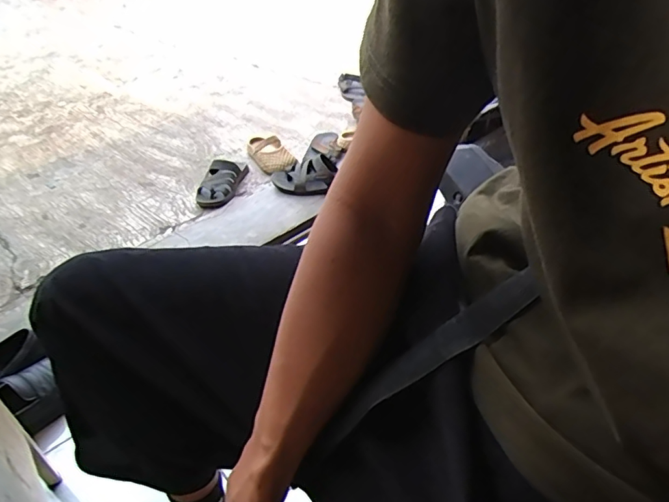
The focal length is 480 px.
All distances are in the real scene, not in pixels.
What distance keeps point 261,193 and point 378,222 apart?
1137mm

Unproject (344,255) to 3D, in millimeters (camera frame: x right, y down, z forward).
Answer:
(7, 3, 312)

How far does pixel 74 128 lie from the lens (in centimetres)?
167.5

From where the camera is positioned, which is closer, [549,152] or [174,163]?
[549,152]

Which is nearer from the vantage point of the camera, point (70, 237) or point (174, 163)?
point (70, 237)

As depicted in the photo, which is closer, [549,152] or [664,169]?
[664,169]

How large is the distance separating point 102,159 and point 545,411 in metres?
1.579

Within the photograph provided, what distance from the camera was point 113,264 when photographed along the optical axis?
1.475ft

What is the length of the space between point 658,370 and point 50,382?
0.924m

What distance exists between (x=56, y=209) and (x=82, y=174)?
0.530 feet

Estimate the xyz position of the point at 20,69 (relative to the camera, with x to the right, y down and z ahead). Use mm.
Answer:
(-1284, -740, 1968)

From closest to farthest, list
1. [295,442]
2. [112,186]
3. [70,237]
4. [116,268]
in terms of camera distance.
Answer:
1. [295,442]
2. [116,268]
3. [70,237]
4. [112,186]

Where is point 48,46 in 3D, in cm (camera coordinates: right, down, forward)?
(-130.6, -93.3, 219.6)

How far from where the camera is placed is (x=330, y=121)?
1807mm

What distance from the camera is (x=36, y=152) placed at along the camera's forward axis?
60.32 inches

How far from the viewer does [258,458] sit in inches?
13.45

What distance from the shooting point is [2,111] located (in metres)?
1.717

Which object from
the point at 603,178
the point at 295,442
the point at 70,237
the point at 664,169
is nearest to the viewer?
the point at 664,169

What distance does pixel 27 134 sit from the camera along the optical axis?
1.616 meters

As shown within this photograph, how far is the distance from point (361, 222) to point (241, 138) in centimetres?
147.9

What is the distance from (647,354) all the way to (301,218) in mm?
1151

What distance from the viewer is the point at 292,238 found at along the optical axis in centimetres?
125.1

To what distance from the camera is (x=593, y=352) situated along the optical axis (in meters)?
0.201
